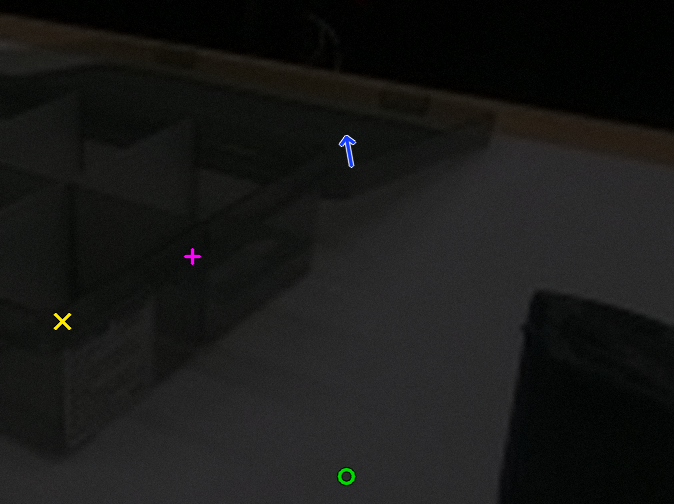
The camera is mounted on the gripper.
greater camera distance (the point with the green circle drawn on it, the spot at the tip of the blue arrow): the spot at the tip of the blue arrow
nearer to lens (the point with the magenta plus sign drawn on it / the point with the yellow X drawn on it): the point with the yellow X drawn on it
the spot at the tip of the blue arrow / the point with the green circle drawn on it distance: 21.6 cm
